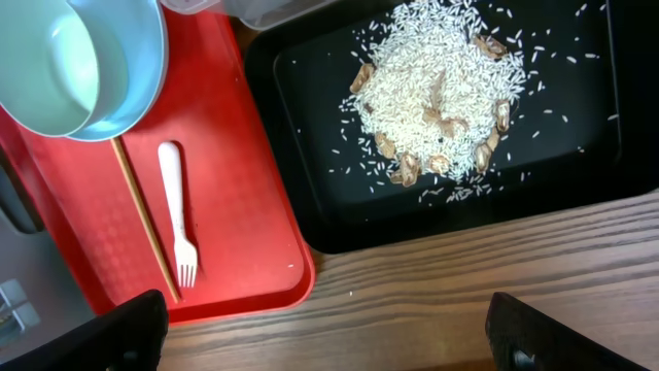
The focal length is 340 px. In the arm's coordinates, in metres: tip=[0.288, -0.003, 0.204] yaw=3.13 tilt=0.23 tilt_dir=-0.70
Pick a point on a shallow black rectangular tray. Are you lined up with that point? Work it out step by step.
Shallow black rectangular tray: at (301, 63)
Spot straight below the gripper: (369, 158)
Gap right in the image ≈ -0.061 m
Gap up in the image ≈ 0.079 m
Image right, in the arm's axes = (cos(yaw), sin(yaw)) = (cos(3.13), sin(3.13)) = (-1.000, 0.012)
Image up, in the arm's axes = (-sin(yaw), cos(yaw)) = (-0.012, -1.000)
Move = gap right × image right + gap up × image up = -0.061 × (-1.000, 0.012) + 0.079 × (-0.012, -1.000) = (0.060, -0.080) m
Target = tip + move = (0.288, -0.003) + (0.060, -0.080) = (0.348, -0.083) m
Length of the move = √(0.060² + (-0.080)²) = 0.100 m
Lined up (within 0.02 m)? 0.100 ≥ 0.02, so no
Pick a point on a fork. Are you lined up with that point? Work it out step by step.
Fork: at (168, 149)
Spot straight below the gripper: (369, 158)
Gap right in the image ≈ -0.196 m
Gap up in the image ≈ 0.001 m
Image right, in the arm's axes = (cos(yaw), sin(yaw)) = (cos(3.13), sin(3.13)) = (-1.000, 0.012)
Image up, in the arm's axes = (-sin(yaw), cos(yaw)) = (-0.012, -1.000)
Move = gap right × image right + gap up × image up = -0.196 × (-1.000, 0.012) + 0.001 × (-0.012, -1.000) = (0.196, -0.003) m
Target = tip + move = (0.288, -0.003) + (0.196, -0.003) = (0.484, -0.006) m
Length of the move = √(0.196² + (-0.003)²) = 0.196 m
Lined up (within 0.02 m)? 0.196 ≥ 0.02, so no
